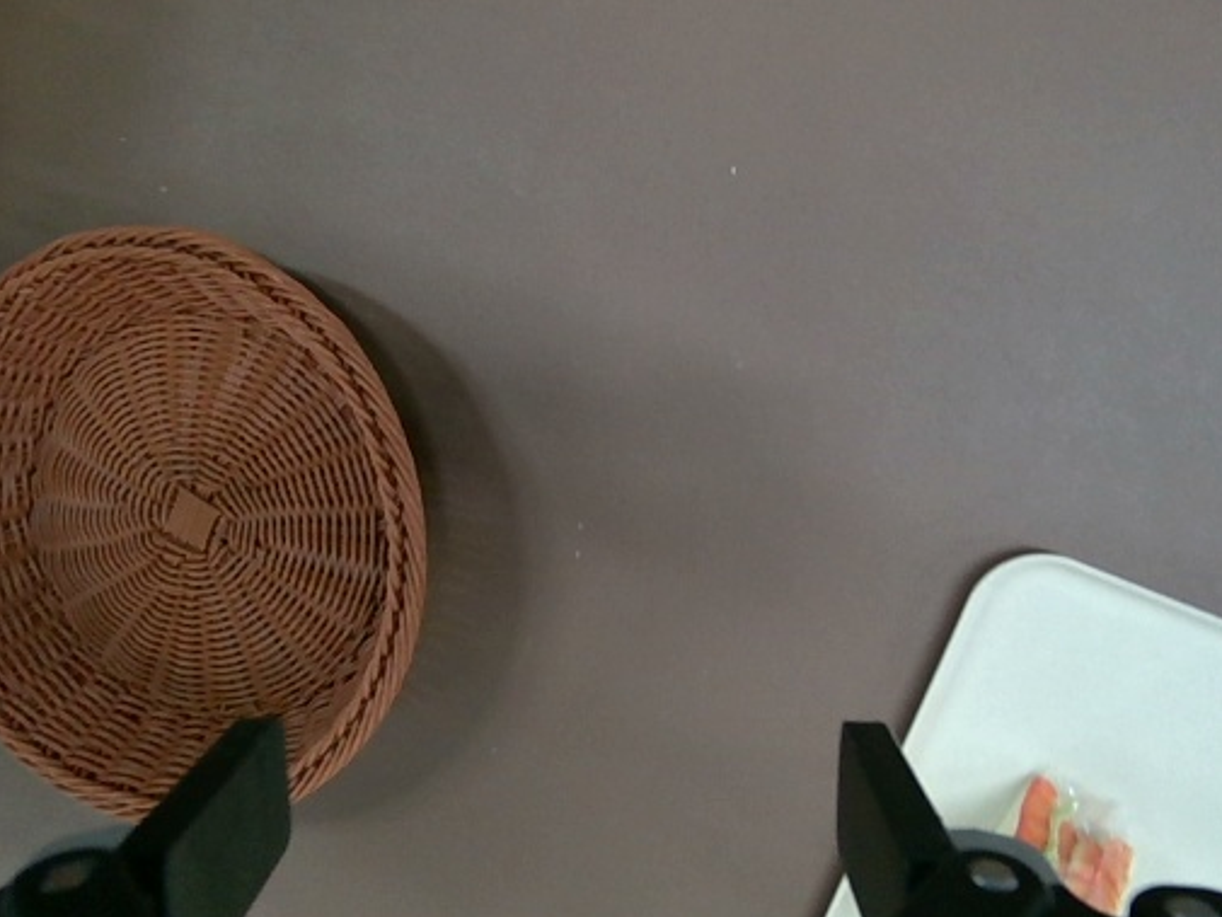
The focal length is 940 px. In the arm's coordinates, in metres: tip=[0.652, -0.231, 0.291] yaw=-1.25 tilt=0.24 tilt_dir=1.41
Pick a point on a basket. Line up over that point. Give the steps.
Basket: at (163, 516)
Where the gripper would land: (741, 507)
Gap right in the picture: about -0.299 m
Gap up in the picture: about -0.007 m
Picture right, in the arm's axes = (cos(yaw), sin(yaw)) = (cos(-1.25), sin(-1.25)) = (0.315, -0.949)
Picture up, in the arm's axes = (-sin(yaw), cos(yaw)) = (0.949, 0.315)
Move = gap right * picture right + gap up * picture up = -0.299 * (0.315, -0.949) + (-0.007) * (0.949, 0.315) = (-0.101, 0.282) m
Goal = tip + move = (0.652, -0.231) + (-0.101, 0.282) = (0.551, 0.051) m
Distance to move = sqrt((-0.101)^2 + 0.282^2) = 0.300 m
Lined up before the move (within 0.02 m)? 0.300 >= 0.02, so no
